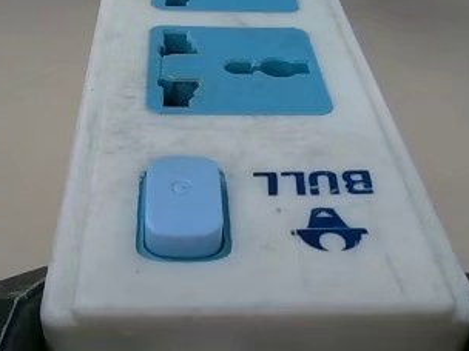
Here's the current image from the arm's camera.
Judging by the image, how wide do you think the pale blue switch is, in millimetres?
10 mm

